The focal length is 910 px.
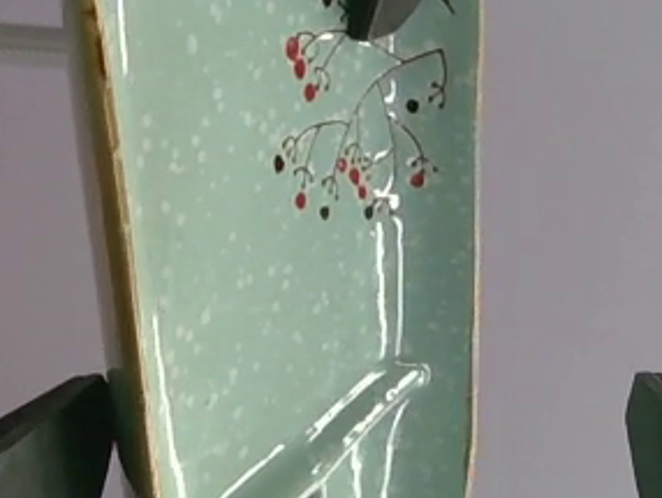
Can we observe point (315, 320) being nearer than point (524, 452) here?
Yes

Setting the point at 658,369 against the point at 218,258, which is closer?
the point at 218,258

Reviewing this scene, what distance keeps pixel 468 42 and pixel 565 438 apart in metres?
0.52

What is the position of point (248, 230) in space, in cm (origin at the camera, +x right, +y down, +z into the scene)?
(-1.6, -0.3, 17.9)

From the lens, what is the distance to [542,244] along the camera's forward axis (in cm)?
67.0

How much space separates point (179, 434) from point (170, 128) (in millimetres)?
52

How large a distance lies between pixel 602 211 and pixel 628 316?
0.08 metres

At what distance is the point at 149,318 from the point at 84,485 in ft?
0.09

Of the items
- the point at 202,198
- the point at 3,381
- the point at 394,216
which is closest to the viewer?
the point at 202,198

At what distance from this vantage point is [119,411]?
14.2cm

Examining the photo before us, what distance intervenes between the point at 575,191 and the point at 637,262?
7.5cm

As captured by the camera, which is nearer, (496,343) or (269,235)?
(269,235)

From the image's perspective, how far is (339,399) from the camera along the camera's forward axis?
8.26 inches

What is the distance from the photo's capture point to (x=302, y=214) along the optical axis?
19.5 centimetres

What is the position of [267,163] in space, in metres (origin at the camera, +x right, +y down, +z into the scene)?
(-0.012, -0.017, 0.182)

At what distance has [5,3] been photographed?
0.66 meters

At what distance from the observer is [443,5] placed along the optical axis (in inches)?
8.59

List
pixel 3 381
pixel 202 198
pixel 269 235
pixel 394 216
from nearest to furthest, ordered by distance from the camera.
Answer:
1. pixel 202 198
2. pixel 269 235
3. pixel 394 216
4. pixel 3 381

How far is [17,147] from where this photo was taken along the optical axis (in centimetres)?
66.0

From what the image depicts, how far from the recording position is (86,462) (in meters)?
0.14

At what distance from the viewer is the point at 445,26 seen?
0.723 ft

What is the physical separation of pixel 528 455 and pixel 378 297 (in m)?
0.50

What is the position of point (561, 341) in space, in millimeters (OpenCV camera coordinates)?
(175, 70, 676)
